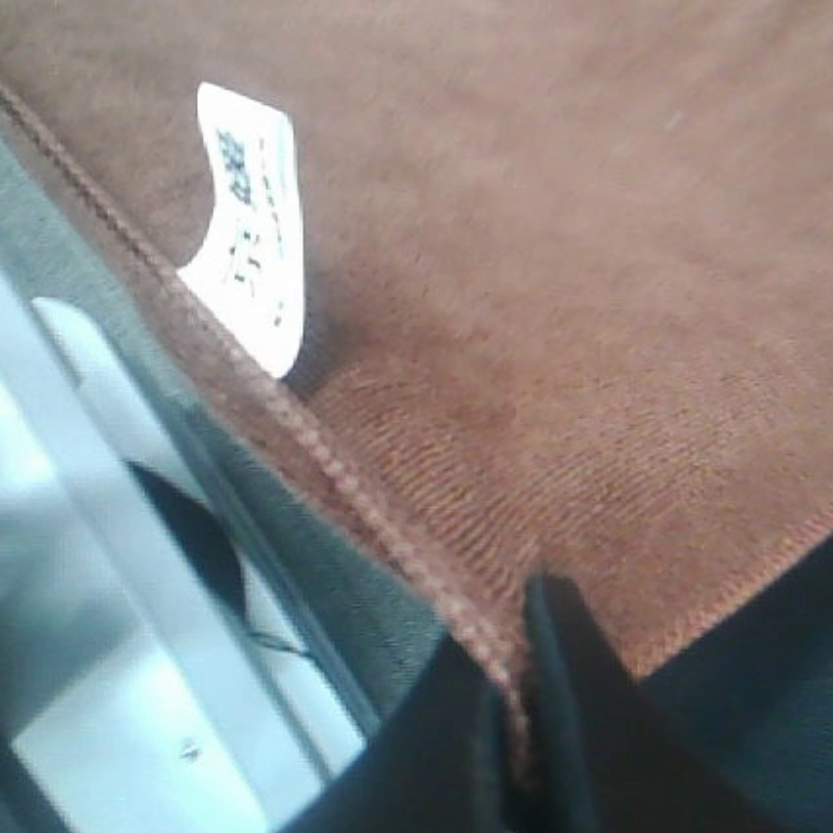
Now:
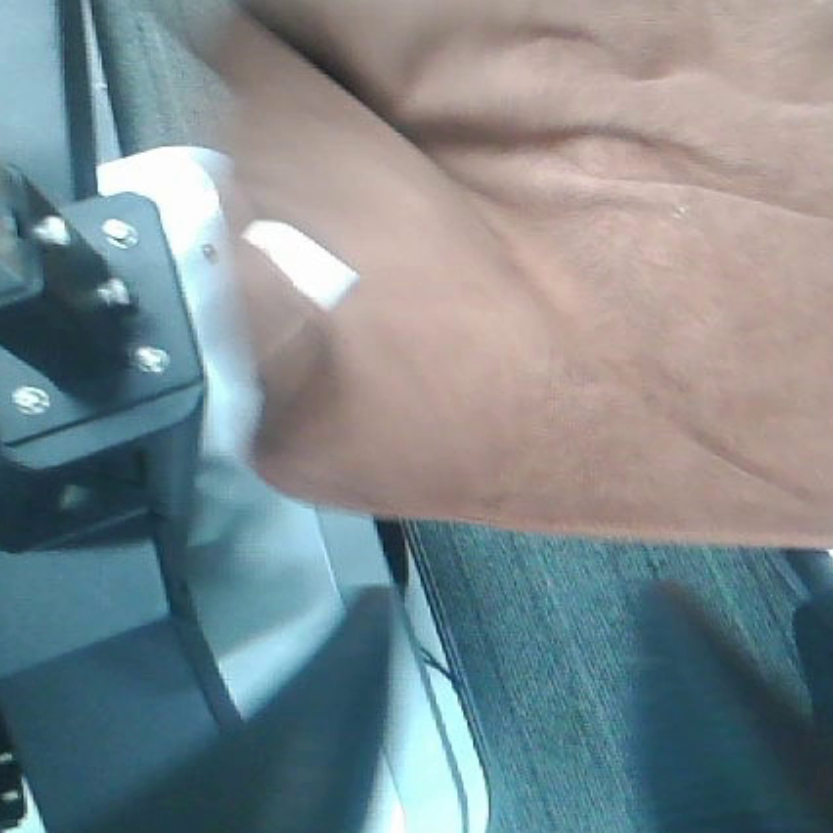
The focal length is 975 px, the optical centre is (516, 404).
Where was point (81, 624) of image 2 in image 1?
out of view
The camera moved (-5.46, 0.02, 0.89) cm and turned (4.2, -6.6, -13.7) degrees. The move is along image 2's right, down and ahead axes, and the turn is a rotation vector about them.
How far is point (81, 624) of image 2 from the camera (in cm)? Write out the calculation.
Match in image 1: out of view, so can't triangulate
Depth by eye: about 28.5 cm
